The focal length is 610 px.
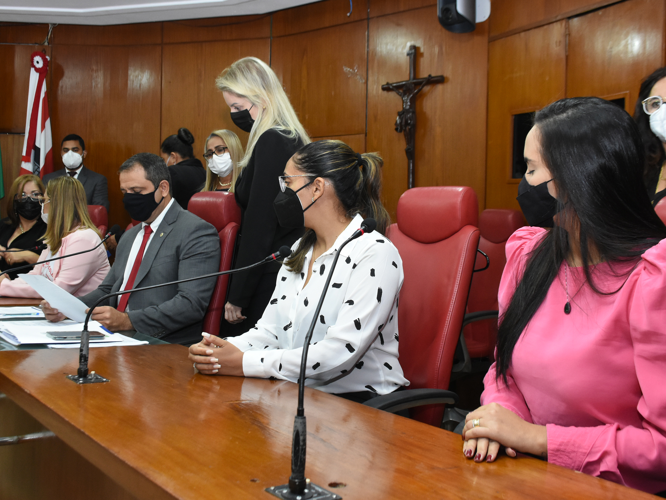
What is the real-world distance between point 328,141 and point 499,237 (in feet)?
6.08

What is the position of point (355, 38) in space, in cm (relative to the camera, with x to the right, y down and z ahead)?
(19, -178, 517)

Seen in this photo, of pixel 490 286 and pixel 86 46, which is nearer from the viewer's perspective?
pixel 490 286

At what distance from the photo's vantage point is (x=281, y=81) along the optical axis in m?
5.66

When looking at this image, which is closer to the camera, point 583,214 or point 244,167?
point 583,214

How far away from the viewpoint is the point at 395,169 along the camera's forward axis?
4969 millimetres

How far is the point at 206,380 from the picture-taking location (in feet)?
4.49

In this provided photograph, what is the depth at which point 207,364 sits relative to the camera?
1.41 meters

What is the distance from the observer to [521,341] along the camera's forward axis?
1.18m

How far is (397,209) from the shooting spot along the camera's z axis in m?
1.92

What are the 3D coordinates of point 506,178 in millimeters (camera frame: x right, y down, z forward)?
(1219, -502, 4298)

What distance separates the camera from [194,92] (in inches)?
237

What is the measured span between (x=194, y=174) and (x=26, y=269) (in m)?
1.11

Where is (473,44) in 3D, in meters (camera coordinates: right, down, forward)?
(1.02, -1.49, 4.44)

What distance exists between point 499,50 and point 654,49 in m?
1.13

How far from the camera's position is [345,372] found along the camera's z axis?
1473 mm

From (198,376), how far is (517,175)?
3334mm

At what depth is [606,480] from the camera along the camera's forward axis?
33.4 inches

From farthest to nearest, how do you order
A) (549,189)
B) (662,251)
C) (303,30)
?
(303,30) → (549,189) → (662,251)

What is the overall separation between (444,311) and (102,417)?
90 cm

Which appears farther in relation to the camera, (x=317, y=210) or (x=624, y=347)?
(x=317, y=210)

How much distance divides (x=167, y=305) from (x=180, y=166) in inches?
72.9

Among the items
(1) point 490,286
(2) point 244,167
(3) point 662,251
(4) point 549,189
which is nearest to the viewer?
(3) point 662,251
